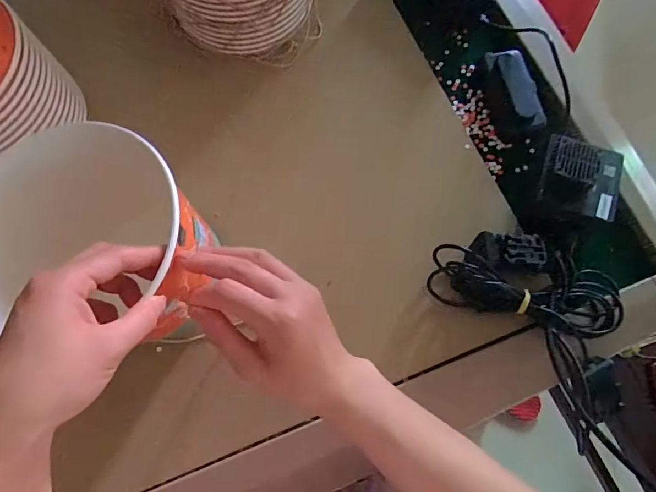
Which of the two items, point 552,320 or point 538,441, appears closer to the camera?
point 552,320

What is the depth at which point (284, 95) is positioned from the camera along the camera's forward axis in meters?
0.490

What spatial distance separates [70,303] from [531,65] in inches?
19.78

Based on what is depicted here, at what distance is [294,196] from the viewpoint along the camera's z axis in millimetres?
467

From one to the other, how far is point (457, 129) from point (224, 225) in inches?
10.63

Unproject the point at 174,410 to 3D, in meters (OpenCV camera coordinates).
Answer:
(-0.142, 0.152, 0.400)

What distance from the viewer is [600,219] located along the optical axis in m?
0.406

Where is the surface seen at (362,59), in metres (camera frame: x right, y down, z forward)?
(0.040, -0.217, 0.505)

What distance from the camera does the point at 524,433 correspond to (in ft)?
3.646

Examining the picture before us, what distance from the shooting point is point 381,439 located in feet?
0.982

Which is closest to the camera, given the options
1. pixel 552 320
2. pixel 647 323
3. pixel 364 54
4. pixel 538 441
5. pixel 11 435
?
pixel 11 435

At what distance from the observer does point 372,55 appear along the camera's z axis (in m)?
0.507

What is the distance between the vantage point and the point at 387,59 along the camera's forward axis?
0.505 metres

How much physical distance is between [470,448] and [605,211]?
250 millimetres

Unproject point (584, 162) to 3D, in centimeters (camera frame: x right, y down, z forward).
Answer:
(24.2, -7.9, 40.9)

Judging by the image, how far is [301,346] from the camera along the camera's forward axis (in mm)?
275

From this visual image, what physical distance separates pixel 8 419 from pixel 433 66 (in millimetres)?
500

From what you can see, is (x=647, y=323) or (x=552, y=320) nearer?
(x=552, y=320)

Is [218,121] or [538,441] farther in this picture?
[538,441]

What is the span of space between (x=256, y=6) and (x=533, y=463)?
3.959 ft

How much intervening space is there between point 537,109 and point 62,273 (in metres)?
0.460

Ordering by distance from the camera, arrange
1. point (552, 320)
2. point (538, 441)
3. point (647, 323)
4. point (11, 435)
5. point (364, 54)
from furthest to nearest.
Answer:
point (538, 441) > point (364, 54) > point (647, 323) > point (552, 320) > point (11, 435)

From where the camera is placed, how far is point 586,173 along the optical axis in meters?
0.409
